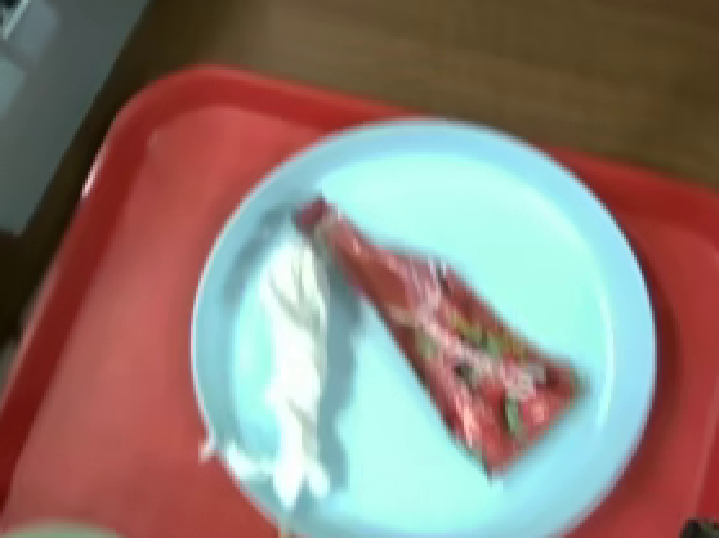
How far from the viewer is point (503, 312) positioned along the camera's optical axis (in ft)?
1.177

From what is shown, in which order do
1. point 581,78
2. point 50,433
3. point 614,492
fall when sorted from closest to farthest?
point 614,492 < point 50,433 < point 581,78

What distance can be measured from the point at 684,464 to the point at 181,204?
0.789ft

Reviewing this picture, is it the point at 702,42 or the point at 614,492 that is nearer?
the point at 614,492

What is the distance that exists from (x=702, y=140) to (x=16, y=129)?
30.3 centimetres

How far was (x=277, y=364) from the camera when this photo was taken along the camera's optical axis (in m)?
0.362

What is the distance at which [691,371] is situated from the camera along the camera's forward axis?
35.2cm

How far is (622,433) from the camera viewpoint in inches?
13.04

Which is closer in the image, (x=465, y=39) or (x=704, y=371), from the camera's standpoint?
(x=704, y=371)

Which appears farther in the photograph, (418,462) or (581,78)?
(581,78)

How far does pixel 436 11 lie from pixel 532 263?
134 mm

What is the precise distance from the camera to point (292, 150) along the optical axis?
1.278ft

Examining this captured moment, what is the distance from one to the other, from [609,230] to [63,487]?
0.844 ft

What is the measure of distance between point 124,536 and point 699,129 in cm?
30.6

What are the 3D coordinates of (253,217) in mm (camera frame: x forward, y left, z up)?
(365, 47, 23)

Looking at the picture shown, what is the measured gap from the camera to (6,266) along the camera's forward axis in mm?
388

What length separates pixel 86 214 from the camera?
375 mm

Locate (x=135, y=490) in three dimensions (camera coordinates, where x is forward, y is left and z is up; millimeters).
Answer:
(358, 98, -97)

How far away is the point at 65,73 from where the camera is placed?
378 millimetres

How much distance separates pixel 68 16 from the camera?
14.38 inches

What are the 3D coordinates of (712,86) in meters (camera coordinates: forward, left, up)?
(0.384, -0.154, 0.081)

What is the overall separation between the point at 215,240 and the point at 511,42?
0.546 ft

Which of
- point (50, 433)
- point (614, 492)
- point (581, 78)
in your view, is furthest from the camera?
point (581, 78)
